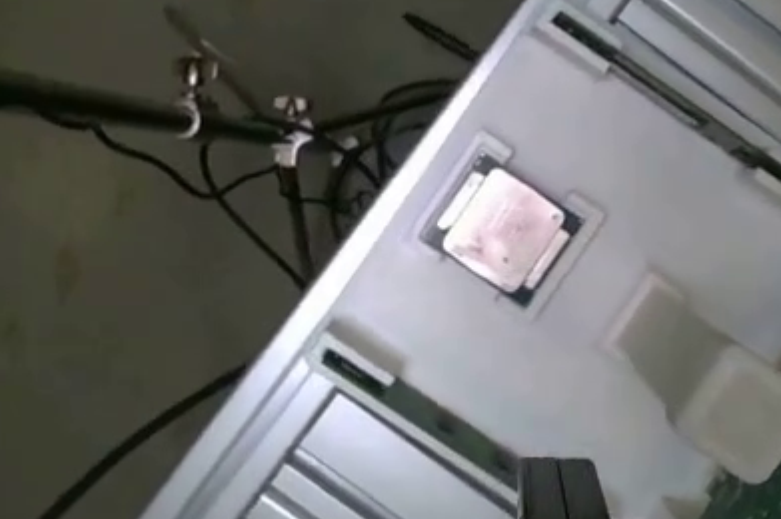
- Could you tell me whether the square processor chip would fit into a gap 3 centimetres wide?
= No
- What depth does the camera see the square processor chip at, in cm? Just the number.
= 33.1
